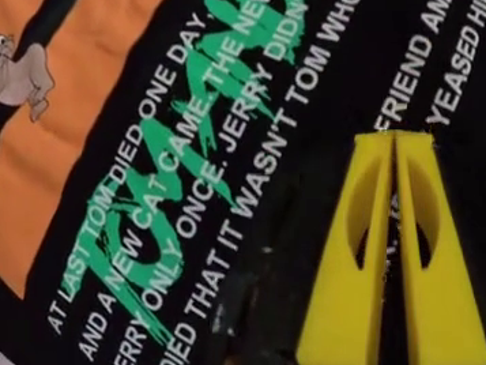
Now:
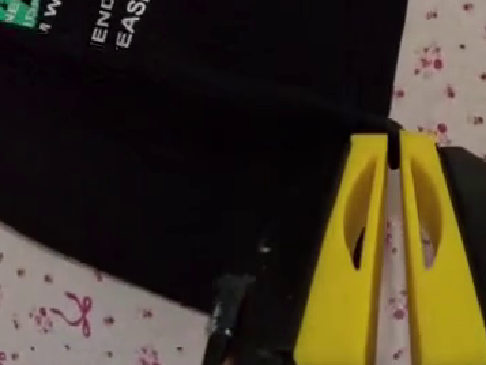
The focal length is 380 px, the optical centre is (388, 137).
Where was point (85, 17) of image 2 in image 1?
[383, 56]
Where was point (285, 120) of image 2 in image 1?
out of view
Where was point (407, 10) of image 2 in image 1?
out of view
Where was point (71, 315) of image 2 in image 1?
out of view
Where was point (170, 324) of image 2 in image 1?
out of view
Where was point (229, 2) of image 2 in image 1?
out of view
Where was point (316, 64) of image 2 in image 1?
out of view
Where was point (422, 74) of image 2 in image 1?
out of view
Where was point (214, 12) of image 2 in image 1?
out of view
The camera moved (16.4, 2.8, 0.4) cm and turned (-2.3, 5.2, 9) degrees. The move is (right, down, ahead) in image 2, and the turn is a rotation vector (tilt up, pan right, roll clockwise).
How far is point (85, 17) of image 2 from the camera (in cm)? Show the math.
In image 1: (383, 56)
Lens distortion: too large to triangulate
Depth by eye ≈ 18.8 cm
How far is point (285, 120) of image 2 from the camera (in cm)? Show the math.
In image 1: out of view, so can't triangulate
Depth by eye ≈ 19.6 cm
